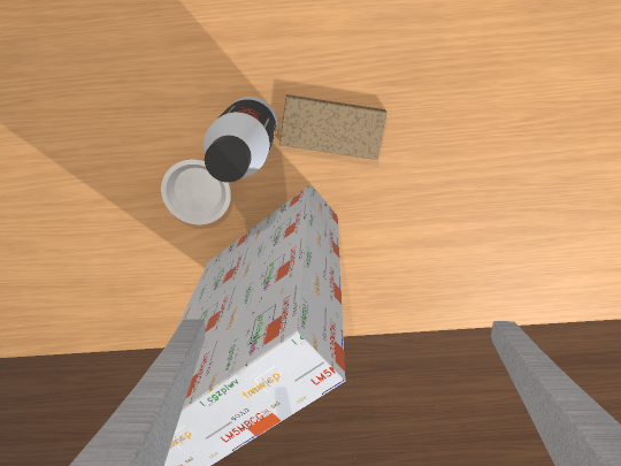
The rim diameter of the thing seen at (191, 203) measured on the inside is 55 mm.
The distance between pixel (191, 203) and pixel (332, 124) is 155 mm.
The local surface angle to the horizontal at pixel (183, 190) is 0°.
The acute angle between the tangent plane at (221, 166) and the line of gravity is 90°.
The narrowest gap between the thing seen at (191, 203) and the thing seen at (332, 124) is 59 mm.
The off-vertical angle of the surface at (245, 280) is 0°.
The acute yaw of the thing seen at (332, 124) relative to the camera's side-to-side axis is 8°.
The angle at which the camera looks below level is 65°.
